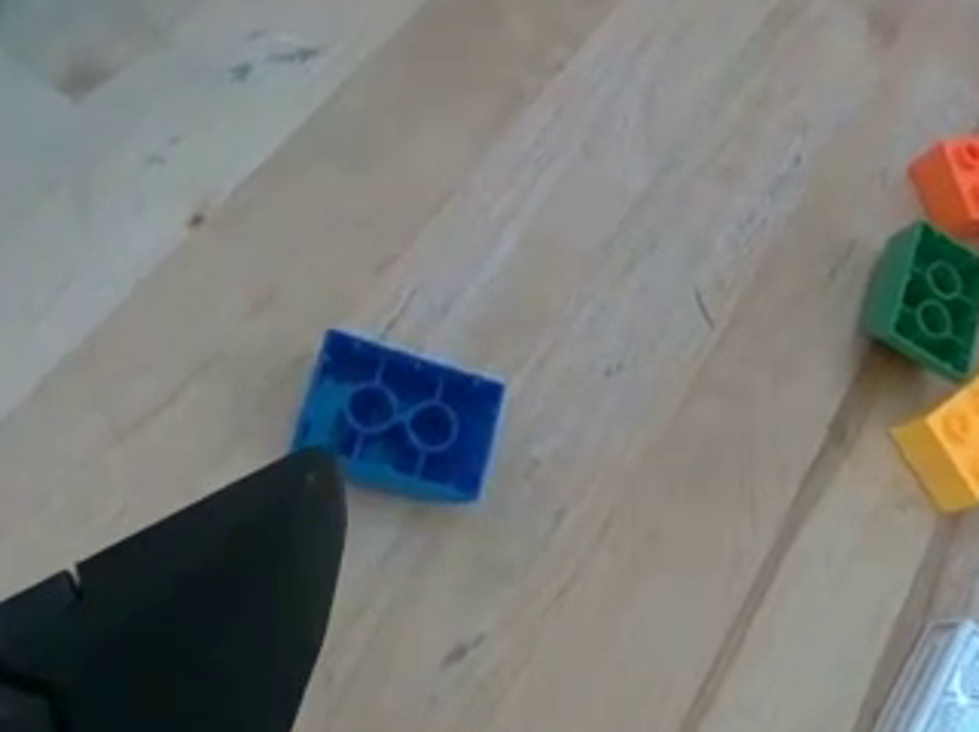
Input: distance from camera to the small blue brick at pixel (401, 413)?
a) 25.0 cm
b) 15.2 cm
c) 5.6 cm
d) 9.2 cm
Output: a
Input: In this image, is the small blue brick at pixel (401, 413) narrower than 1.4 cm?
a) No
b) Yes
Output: a
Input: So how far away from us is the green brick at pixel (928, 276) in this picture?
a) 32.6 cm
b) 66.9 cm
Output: a
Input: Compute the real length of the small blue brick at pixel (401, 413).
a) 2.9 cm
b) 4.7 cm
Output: b
